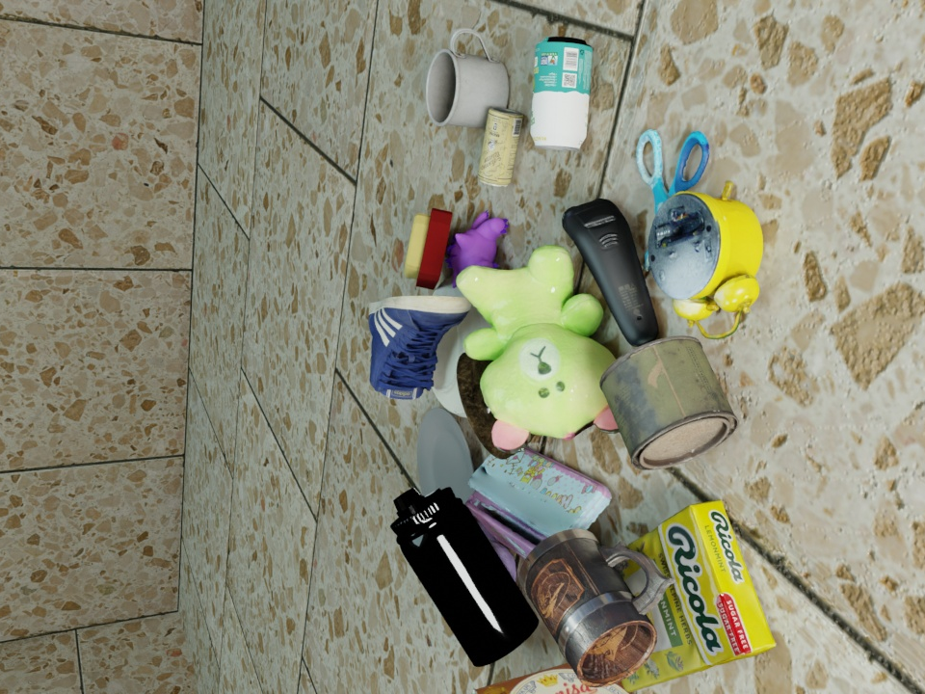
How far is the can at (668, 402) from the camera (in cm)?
70.4
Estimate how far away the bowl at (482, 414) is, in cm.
93.2
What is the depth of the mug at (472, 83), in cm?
99.8
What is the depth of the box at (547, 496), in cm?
93.3
